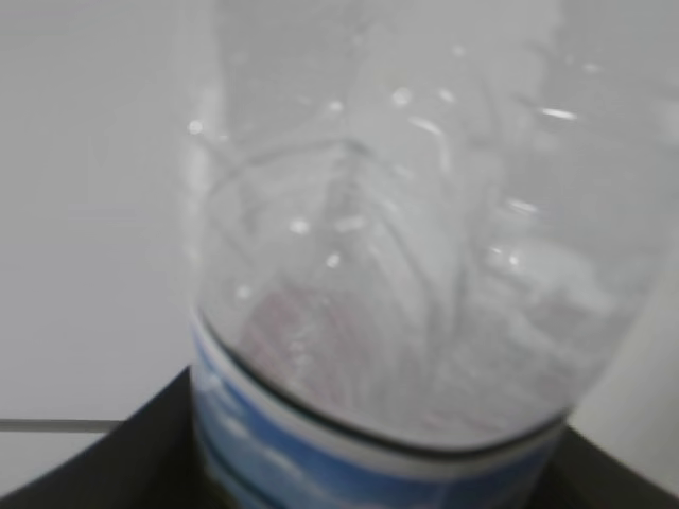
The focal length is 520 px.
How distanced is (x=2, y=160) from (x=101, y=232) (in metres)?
0.068

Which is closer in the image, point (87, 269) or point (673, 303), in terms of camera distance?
point (673, 303)

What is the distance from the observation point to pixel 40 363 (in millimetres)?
336

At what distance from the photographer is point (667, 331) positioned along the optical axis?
0.798 ft

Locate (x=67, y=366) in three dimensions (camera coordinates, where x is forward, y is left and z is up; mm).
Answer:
(338, 175, -84)

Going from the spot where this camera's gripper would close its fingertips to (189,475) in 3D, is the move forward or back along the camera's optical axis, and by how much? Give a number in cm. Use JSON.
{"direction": "back", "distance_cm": 3.0}

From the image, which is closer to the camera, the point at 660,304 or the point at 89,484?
the point at 89,484

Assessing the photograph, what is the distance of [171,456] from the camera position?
0.080 m

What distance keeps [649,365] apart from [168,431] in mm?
245

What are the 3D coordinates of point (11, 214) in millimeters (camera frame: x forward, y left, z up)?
(319, 199, 13)

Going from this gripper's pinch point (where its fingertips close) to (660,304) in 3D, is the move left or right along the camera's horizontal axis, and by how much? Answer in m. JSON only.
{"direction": "right", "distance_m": 0.150}

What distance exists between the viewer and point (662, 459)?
23.9 cm

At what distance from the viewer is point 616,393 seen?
27.0 cm

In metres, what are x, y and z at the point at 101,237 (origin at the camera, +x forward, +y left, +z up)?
(0.337, 0.153, 0.000)

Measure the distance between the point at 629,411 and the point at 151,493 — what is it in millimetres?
259

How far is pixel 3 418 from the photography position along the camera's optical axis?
336mm

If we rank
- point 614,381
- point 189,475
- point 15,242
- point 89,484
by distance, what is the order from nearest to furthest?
1. point 89,484
2. point 189,475
3. point 614,381
4. point 15,242

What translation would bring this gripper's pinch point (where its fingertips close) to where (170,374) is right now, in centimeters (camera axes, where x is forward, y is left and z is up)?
(23.0, 11.6, -5.7)

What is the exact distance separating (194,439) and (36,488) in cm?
2.8

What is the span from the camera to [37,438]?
0.330 m

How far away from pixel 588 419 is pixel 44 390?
0.329m

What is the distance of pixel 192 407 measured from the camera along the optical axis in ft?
0.298

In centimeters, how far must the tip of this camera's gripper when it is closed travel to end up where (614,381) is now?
21.1

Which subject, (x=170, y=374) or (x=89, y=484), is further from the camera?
(x=170, y=374)

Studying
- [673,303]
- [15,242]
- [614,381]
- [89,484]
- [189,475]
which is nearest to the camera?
[89,484]

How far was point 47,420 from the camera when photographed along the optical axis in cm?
33.4

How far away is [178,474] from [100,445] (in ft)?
0.043
